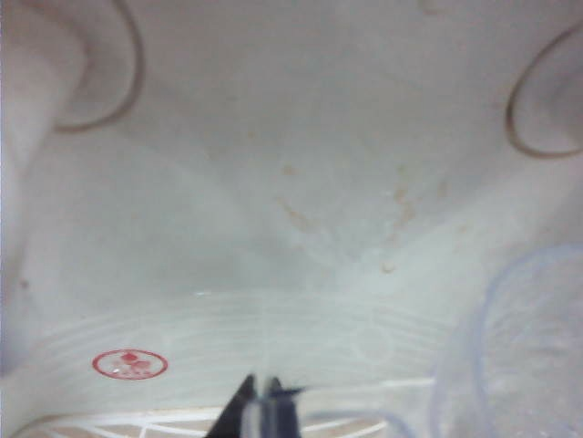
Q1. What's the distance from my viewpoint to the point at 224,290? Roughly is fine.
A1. About 12 cm.

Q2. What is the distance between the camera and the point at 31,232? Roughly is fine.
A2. About 10 cm.

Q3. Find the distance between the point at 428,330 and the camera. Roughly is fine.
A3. About 15 cm.

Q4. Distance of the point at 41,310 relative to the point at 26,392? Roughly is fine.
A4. About 7 cm.

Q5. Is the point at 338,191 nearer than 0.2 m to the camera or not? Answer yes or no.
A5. Yes.

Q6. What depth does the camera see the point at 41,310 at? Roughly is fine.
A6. About 12 cm.

